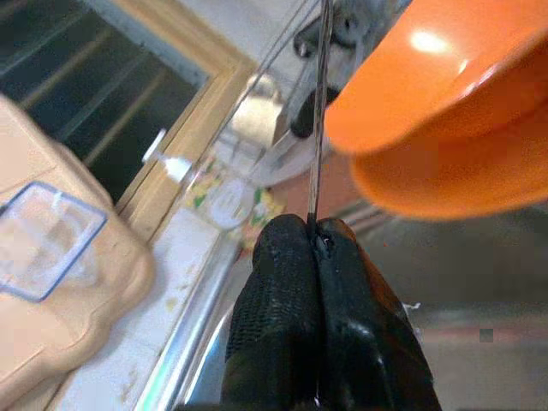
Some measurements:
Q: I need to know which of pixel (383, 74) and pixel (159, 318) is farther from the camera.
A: pixel (159, 318)
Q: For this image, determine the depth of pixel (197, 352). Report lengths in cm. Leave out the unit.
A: 40.7
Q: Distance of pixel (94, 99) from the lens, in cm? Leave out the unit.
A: 60.5
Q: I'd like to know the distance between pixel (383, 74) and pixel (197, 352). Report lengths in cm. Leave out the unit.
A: 35.7
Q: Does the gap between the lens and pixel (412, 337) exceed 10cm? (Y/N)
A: N
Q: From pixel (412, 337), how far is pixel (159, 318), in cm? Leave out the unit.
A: 45.5
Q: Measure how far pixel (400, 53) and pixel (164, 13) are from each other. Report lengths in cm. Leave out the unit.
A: 57.6
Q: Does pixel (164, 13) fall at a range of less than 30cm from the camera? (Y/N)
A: N
